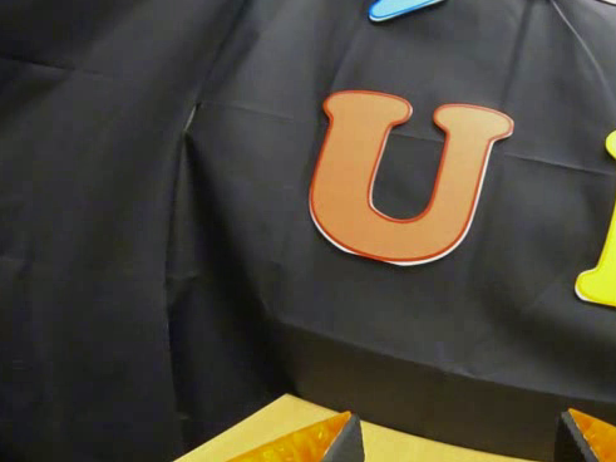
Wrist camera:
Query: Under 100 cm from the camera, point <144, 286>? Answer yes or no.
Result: Yes
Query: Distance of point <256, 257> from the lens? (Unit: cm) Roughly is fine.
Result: 68 cm
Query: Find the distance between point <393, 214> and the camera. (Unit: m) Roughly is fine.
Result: 0.59 m
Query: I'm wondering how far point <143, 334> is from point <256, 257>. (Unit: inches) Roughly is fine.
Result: 11 in
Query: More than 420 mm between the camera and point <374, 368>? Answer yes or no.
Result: Yes
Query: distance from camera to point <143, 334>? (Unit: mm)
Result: 698 mm
